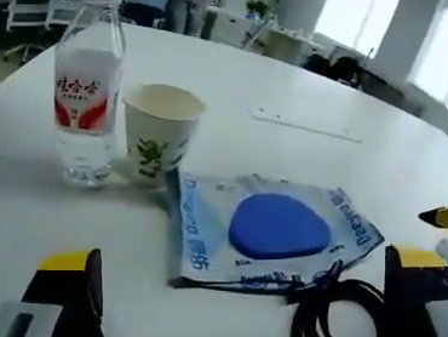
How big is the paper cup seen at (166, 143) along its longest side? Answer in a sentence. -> The estimated length of the paper cup seen at (166, 143) is 93 millimetres.
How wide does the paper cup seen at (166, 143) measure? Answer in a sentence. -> The real width of the paper cup seen at (166, 143) is roughly 59 millimetres.
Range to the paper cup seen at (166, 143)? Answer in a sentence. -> The distance between the lens and the paper cup seen at (166, 143) is 209 millimetres.
